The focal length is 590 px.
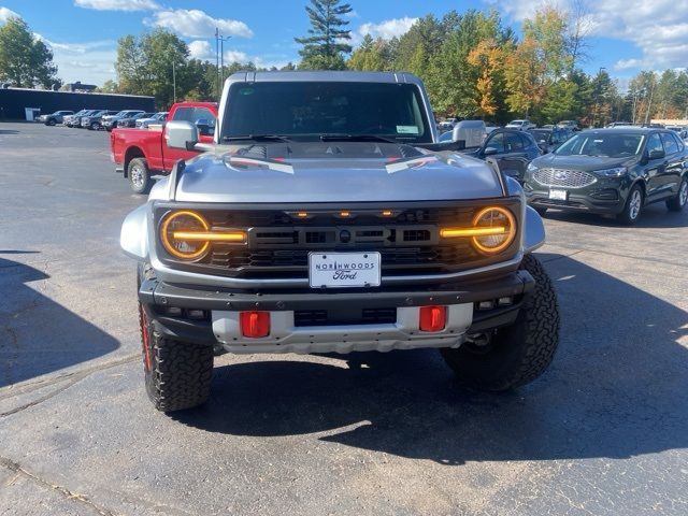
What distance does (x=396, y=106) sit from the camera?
15.3 feet

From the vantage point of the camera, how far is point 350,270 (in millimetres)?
2668

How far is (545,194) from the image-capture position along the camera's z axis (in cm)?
1030

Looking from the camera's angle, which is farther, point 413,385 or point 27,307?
point 27,307

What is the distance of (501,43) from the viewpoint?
5241cm

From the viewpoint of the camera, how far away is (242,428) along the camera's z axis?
323cm

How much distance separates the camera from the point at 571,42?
4344 centimetres

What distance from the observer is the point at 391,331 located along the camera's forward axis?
2709 mm

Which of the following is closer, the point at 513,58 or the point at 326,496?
the point at 326,496

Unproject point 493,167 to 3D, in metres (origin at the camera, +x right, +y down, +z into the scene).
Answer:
(0.78, -0.47, 3.06)

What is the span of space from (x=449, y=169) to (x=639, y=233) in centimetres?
785

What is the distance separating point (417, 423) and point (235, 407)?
106 centimetres

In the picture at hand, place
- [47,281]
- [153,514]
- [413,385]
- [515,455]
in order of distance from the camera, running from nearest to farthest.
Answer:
1. [153,514]
2. [515,455]
3. [413,385]
4. [47,281]

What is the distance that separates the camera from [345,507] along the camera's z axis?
2.58 m

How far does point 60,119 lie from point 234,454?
57959 mm

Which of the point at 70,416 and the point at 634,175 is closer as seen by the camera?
the point at 70,416

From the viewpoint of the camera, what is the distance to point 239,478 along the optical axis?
277 cm

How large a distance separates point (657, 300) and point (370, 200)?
4265 millimetres

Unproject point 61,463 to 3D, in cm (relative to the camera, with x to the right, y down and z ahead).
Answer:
(-138, 100, 287)

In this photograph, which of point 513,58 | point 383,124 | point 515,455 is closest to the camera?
point 515,455

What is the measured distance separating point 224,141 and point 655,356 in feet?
11.6

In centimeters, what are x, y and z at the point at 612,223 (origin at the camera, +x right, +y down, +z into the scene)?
(481, -63, 1055)

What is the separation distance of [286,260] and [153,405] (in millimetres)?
1441
